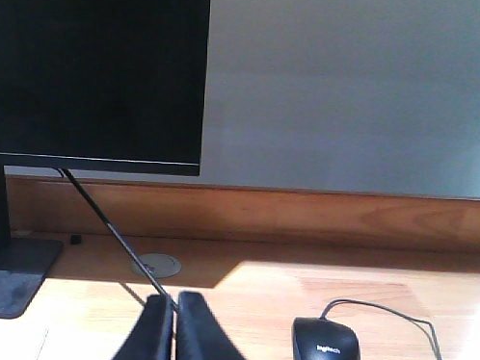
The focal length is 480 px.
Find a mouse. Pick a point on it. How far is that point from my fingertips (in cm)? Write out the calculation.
Where the fingertips would meet: at (175, 328), depth: about 12.0 cm
Mouse: at (326, 347), depth: about 42.6 cm
Forward = object depth - fingertip depth = 42.6 - 12.0 = 30.6 cm
Right of the fingertips: about 13.4 cm
Down from the fingertips: about 9.2 cm
Total distance = sqrt(forward^2 + right^2 + down^2) = sqrt(30.6^2 + 13.4^2 + 9.2^2) = 34.6 cm
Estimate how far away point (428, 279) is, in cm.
61.7
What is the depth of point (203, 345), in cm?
9.1
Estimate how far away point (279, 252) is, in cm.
66.5
